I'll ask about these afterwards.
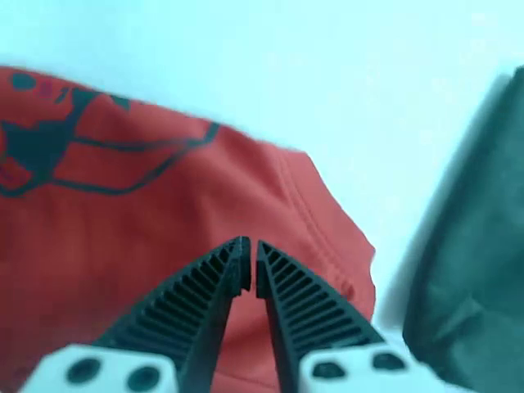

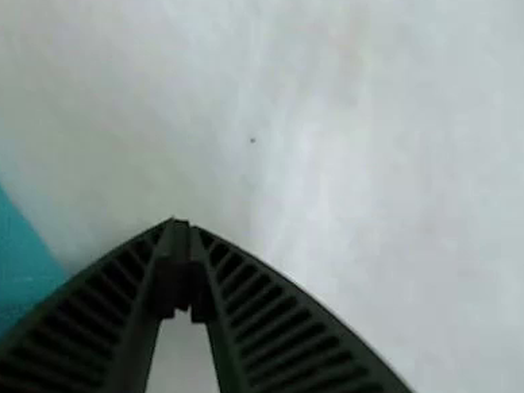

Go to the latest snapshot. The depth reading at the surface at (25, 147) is 14 centimetres.
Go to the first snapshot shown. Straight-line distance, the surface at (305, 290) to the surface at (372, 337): 2 centimetres.
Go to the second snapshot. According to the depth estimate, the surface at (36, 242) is 14 centimetres from the camera.
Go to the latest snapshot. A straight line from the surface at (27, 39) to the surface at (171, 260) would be 6 centimetres long.
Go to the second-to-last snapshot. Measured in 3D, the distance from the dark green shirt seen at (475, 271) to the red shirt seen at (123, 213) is 16 centimetres.
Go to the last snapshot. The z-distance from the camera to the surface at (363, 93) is 13 centimetres.
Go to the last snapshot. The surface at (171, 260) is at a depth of 12 centimetres.
